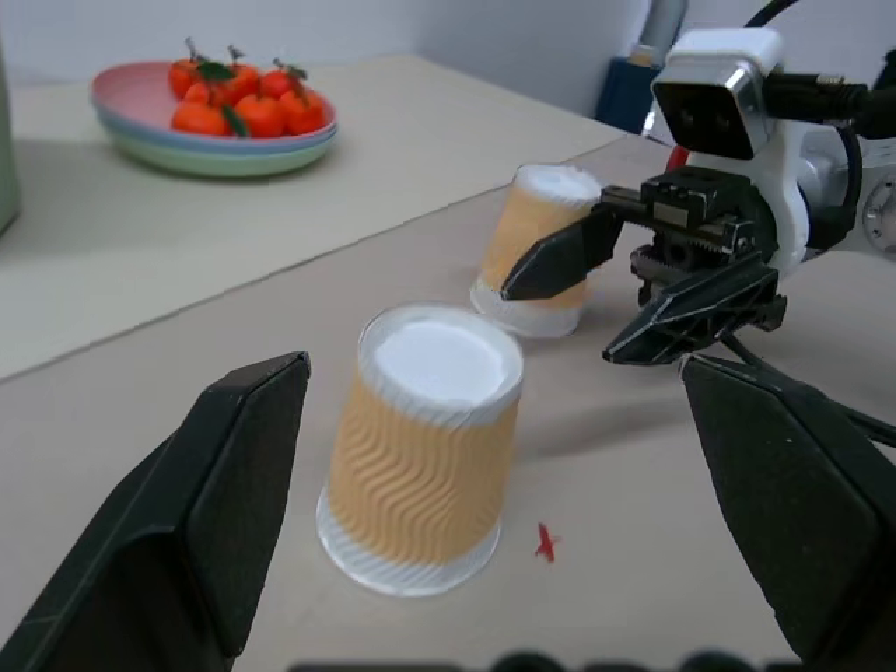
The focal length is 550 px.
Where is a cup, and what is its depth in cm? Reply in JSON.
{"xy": [412, 497], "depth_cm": 16.7}
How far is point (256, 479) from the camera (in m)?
0.07
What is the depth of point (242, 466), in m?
0.07
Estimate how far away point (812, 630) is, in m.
0.07
